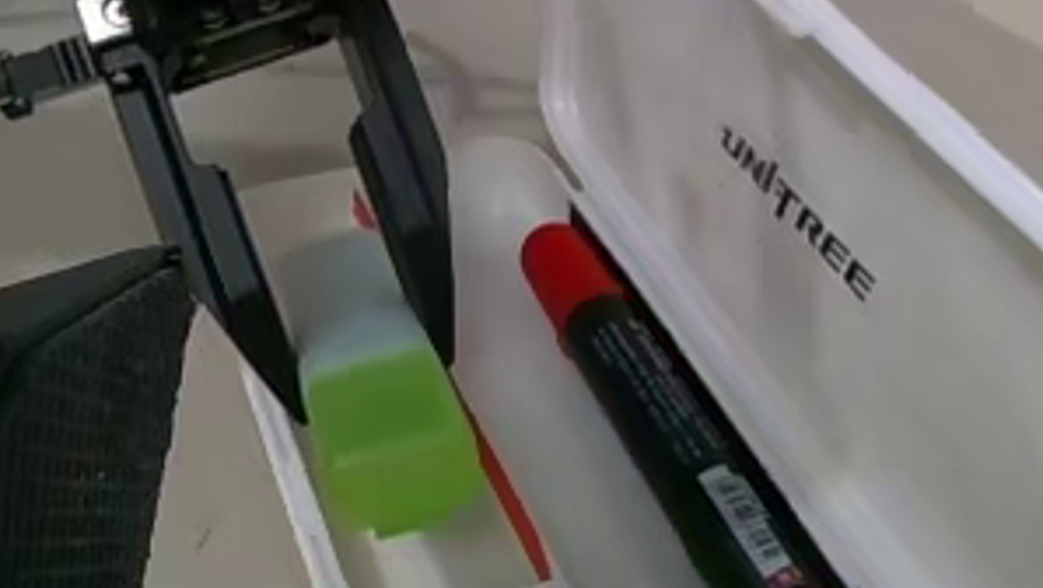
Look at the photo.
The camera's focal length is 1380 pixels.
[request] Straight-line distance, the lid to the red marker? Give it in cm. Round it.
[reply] 5 centimeters
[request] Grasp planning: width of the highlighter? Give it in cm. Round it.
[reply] 3 centimeters
